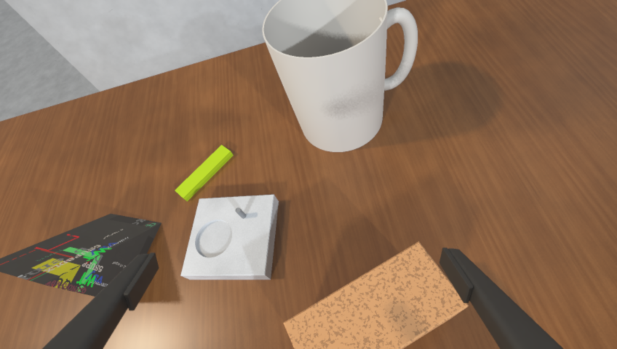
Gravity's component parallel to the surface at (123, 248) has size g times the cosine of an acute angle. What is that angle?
1 deg
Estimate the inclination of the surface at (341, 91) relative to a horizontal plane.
88 deg
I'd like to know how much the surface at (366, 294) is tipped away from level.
0 deg
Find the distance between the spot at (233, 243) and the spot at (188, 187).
8.2 centimetres
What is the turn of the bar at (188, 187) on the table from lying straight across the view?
49 deg
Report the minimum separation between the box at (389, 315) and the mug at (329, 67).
10.8 centimetres
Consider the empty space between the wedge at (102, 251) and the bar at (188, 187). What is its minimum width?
2.8 centimetres
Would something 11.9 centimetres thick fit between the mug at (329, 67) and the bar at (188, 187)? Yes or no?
no
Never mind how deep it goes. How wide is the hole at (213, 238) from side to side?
3.2 centimetres
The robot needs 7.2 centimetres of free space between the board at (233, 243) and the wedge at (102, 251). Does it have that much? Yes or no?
no
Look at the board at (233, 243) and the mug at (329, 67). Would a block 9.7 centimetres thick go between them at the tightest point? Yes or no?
no
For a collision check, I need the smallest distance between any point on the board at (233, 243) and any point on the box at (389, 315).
4.4 centimetres
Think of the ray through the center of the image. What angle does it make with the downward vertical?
33 deg
